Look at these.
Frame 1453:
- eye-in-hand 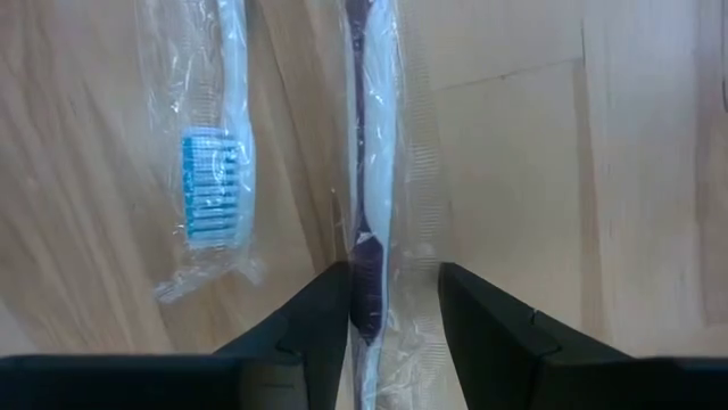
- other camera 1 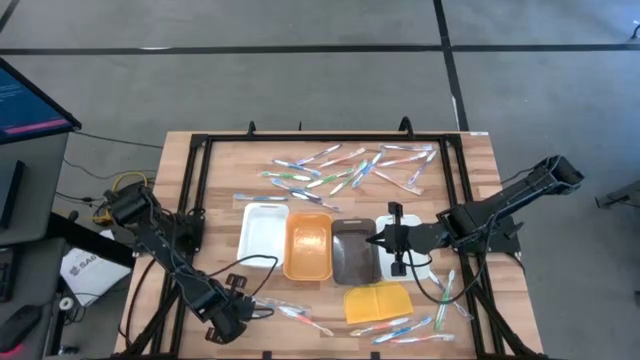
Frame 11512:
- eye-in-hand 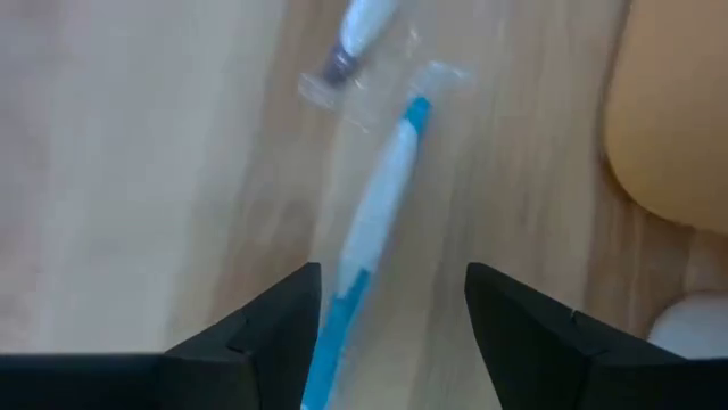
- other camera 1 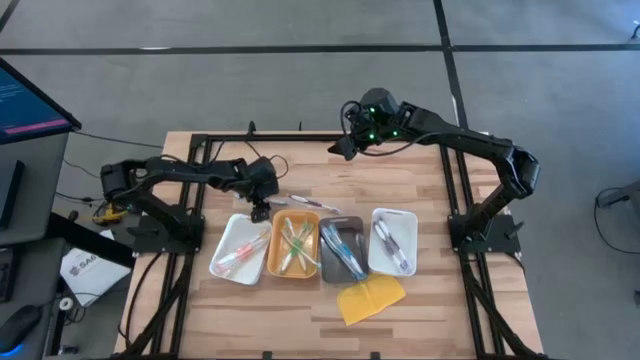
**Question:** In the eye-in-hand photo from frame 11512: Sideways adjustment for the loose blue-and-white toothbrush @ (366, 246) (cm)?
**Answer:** left 1.0

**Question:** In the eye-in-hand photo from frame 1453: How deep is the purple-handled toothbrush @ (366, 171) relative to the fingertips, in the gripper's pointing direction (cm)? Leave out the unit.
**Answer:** 0.9

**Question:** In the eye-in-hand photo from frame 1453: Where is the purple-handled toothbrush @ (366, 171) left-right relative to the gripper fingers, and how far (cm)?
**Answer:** left 1.0

